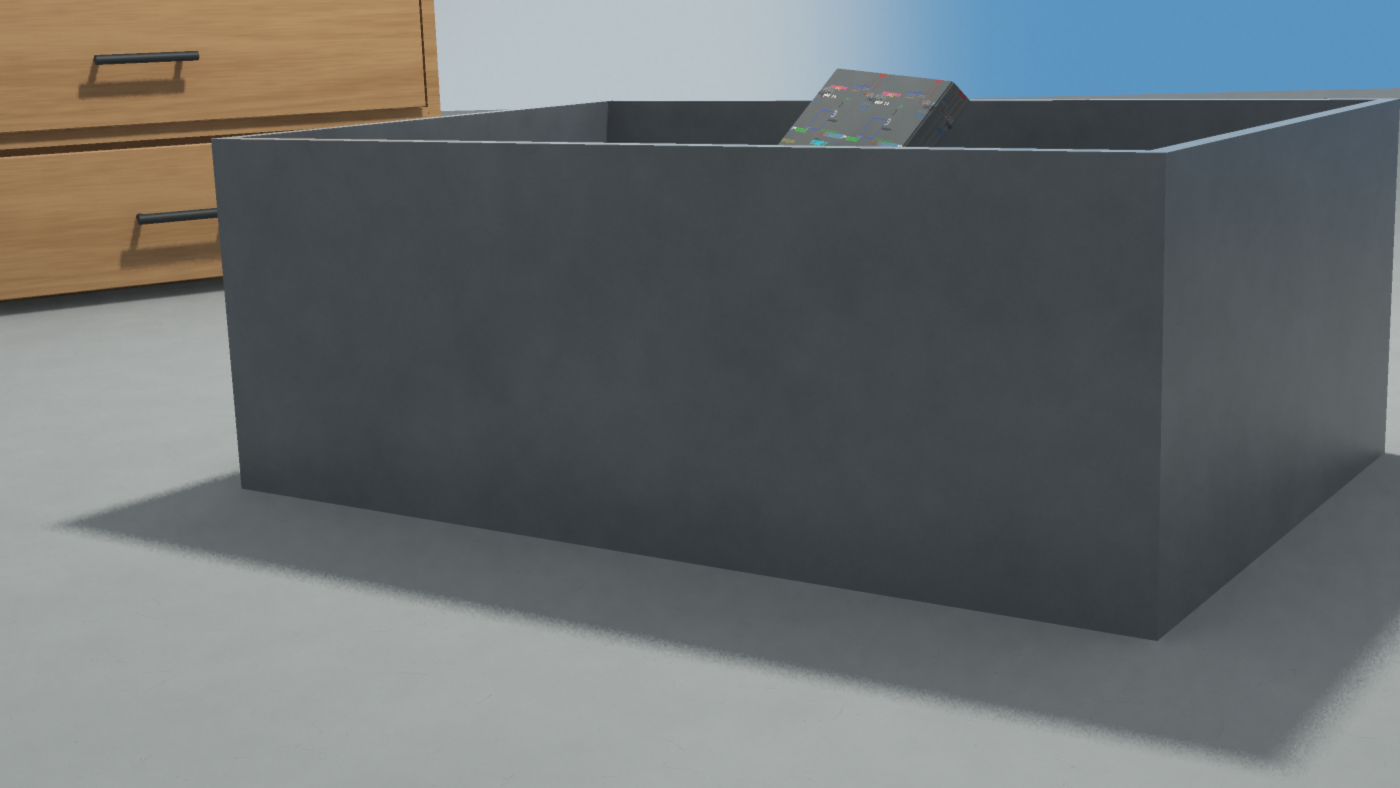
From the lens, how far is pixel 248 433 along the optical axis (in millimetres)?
1151

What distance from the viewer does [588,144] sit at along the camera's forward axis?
3.149ft

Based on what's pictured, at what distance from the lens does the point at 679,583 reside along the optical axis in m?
0.940

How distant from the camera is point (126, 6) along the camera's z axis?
2.022 metres

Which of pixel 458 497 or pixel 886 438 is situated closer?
pixel 886 438

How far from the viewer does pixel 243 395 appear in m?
1.147

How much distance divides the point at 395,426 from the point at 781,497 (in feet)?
0.869

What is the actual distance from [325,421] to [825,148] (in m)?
0.390

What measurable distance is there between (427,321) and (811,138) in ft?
0.899

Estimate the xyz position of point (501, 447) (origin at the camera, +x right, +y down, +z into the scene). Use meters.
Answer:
(-0.112, 0.030, 1.034)

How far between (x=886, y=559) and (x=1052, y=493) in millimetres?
98

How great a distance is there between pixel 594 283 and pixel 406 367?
151mm

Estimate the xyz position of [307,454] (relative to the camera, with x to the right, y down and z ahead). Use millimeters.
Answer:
(-240, 37, 1124)

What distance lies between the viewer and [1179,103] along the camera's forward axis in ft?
3.859

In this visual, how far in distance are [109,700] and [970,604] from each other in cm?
39.7

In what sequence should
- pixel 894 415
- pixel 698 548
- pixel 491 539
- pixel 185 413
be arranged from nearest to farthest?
pixel 894 415
pixel 698 548
pixel 491 539
pixel 185 413

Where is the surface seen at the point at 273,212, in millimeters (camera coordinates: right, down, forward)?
(-255, -109, 1101)

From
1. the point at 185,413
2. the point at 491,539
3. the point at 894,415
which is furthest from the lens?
the point at 185,413

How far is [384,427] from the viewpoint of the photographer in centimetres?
108.3

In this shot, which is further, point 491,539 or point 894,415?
point 491,539

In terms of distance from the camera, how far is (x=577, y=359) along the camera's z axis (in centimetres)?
99.1

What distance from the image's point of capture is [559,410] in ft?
3.297
